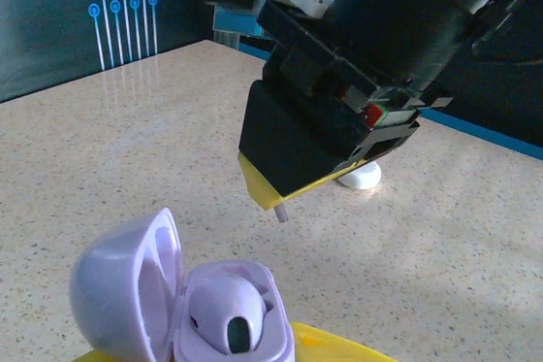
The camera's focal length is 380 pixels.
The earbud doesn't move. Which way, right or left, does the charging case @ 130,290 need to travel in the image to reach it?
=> right
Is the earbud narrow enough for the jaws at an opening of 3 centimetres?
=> yes
